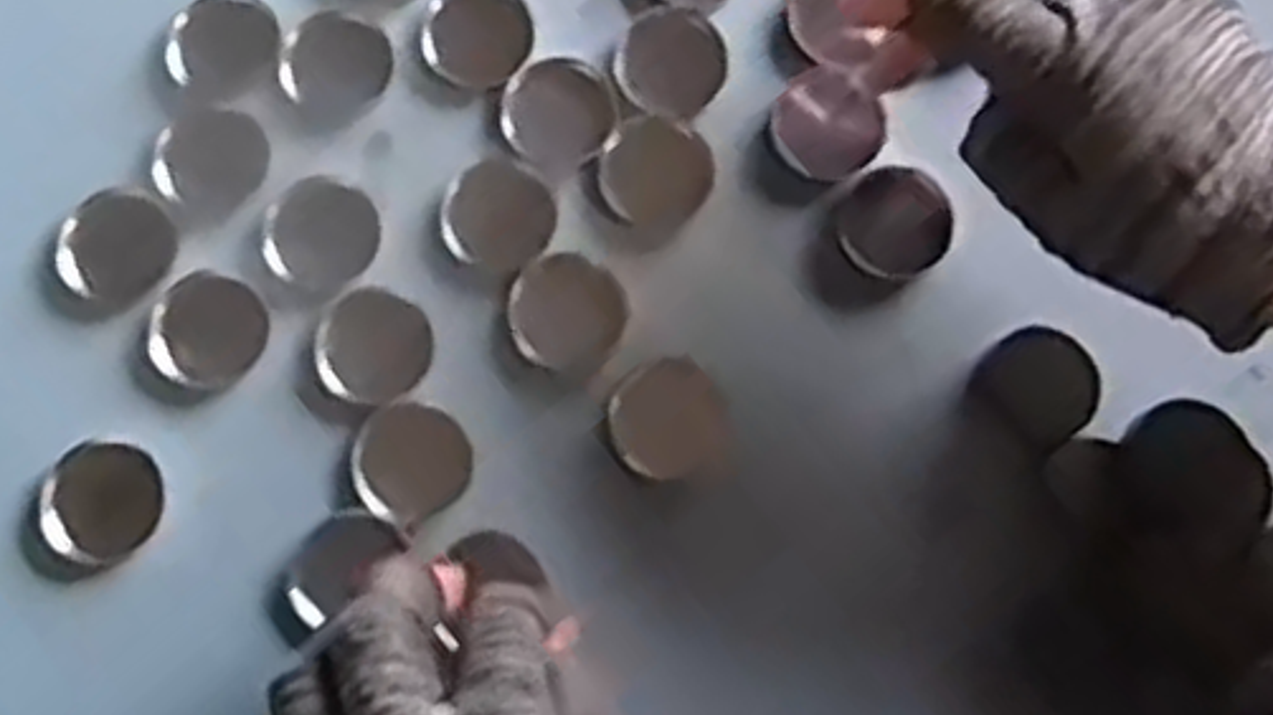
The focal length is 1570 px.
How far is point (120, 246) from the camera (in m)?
0.459
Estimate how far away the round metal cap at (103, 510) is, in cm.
44.4
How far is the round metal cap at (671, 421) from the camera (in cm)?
45.6
